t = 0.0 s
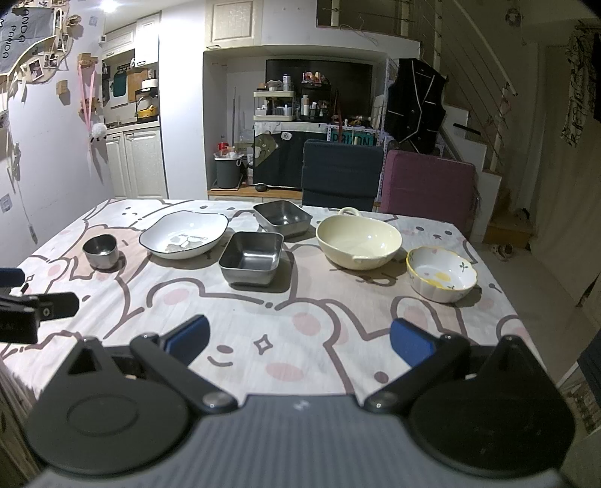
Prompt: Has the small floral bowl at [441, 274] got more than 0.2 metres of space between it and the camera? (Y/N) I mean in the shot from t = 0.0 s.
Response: Y

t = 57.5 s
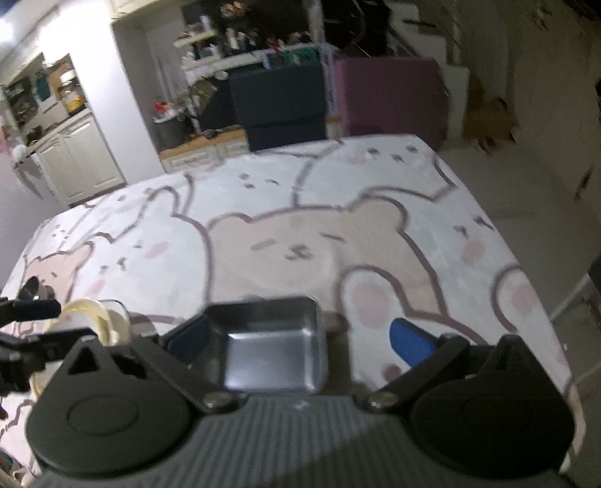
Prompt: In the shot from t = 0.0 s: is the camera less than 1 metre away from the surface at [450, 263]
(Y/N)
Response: Y

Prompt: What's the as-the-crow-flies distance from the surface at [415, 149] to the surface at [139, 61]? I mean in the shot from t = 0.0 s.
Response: That's roughly 2.40 metres.

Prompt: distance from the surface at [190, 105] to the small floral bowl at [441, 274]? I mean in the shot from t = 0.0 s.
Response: roughly 2.14 metres

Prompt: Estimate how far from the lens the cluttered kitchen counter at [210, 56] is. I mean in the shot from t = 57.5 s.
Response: Estimated at 1.62 metres.

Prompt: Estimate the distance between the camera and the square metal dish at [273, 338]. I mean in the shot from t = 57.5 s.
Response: It's 0.32 metres away.

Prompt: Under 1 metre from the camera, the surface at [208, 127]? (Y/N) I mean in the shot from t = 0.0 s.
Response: N

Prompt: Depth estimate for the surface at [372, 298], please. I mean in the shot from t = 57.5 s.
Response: Depth: 0.33 metres.

